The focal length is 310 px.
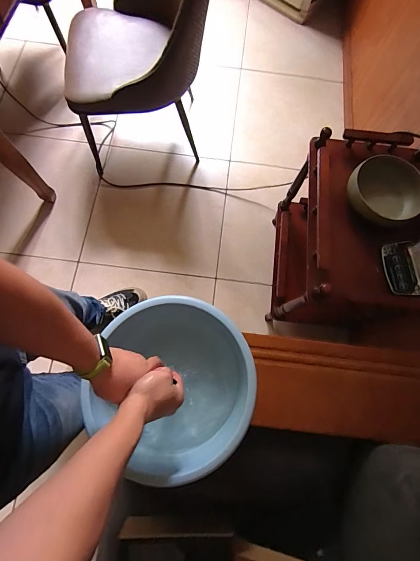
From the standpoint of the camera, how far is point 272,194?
51.81 inches

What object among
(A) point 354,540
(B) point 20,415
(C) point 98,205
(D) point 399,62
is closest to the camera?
(B) point 20,415

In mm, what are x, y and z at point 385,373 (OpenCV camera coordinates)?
(400, 206, 719)

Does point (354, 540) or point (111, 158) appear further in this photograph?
point (111, 158)

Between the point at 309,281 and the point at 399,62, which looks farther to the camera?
the point at 399,62

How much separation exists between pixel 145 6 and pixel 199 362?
3.935 feet

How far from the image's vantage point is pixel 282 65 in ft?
5.22

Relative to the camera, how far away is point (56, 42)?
153.5 centimetres

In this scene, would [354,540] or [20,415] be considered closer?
[20,415]

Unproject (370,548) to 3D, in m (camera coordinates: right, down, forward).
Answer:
(0.317, 0.522, 0.662)

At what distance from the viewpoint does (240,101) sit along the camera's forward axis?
144.9 cm

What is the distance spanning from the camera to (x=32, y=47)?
5.023 feet

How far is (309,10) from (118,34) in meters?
1.07

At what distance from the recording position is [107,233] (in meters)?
1.35

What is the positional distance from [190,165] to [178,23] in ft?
2.13

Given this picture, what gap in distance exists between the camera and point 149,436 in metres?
0.66

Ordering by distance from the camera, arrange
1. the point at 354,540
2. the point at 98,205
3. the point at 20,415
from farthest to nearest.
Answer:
the point at 98,205 > the point at 354,540 > the point at 20,415

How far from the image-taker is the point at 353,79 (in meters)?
1.35

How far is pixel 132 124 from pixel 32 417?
1287 millimetres

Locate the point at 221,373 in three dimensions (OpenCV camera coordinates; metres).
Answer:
(0.024, 0.186, 0.658)

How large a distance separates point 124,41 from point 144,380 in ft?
3.82

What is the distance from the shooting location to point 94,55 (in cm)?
103.9

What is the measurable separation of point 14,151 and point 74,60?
0.40m
